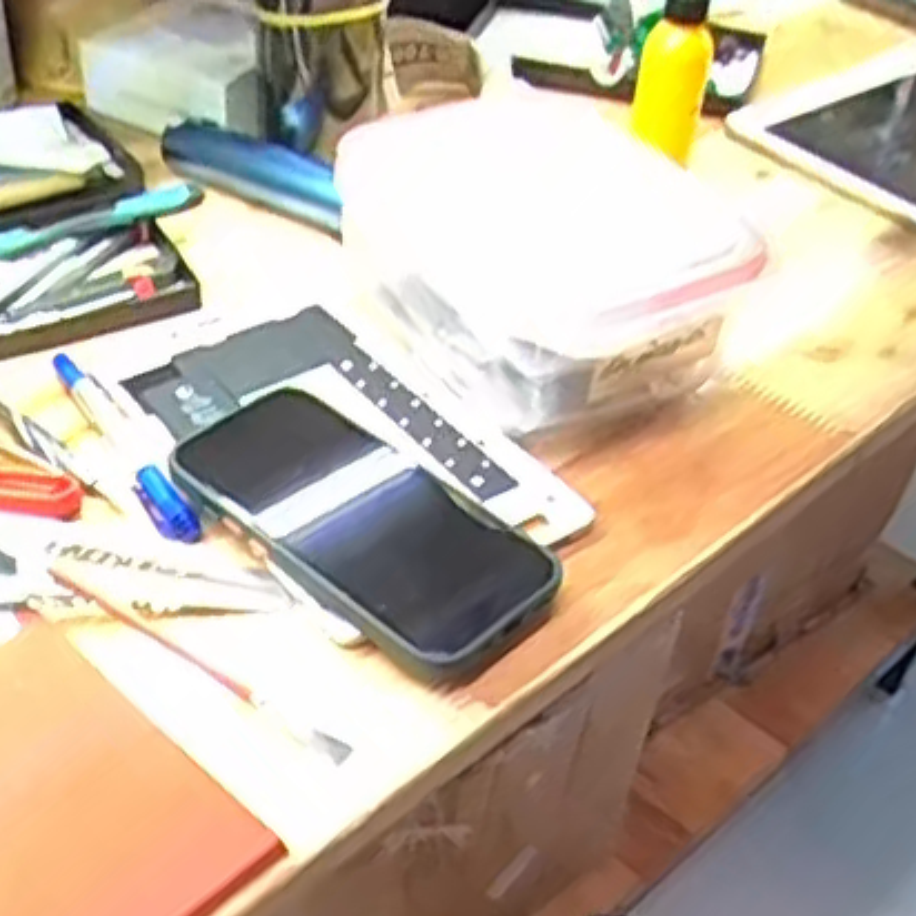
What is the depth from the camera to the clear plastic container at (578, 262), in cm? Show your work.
Opposite edges: (343, 243), (766, 243)
Actual size across the line of sight ≈ 18.5 cm
Apparent size = 766 - 343 = 423 px
Focal length ≈ 1240 px
Distance from the camera = focal length · actual size / apparent size = 1240 · 18.5 / 423 = 54.2 cm
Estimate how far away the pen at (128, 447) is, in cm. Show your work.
Opposite edges: (66, 354), (190, 543)
Actual size across the line of sight ≈ 9.4 cm
Apparent size = √((190 - 66)² + (543 - 354)²) = 226 px
Distance from the camera = focal length · actual size / apparent size = 1240 · 9.4 / 226 = 51.6 cm
